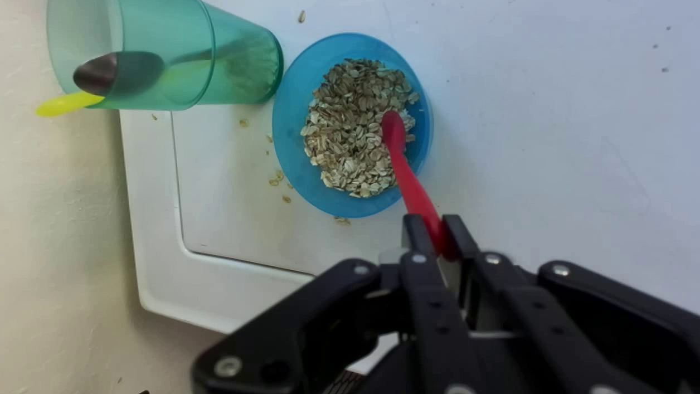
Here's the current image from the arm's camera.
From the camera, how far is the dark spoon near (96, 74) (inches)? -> 8.7
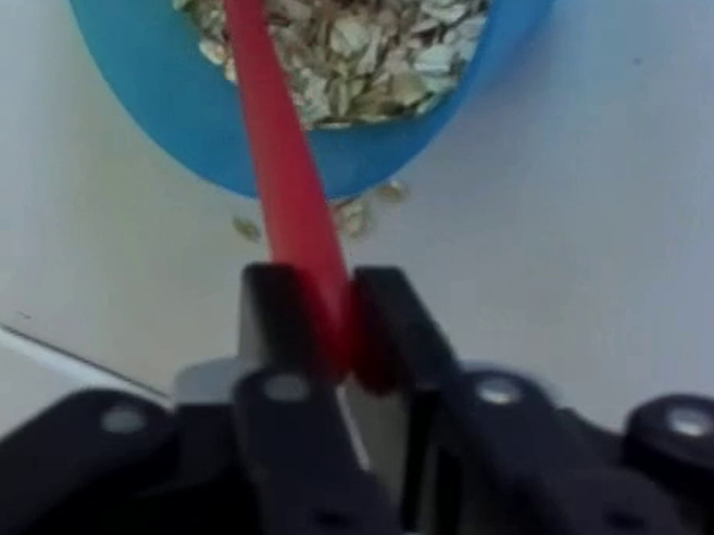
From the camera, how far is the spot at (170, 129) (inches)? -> 9.9
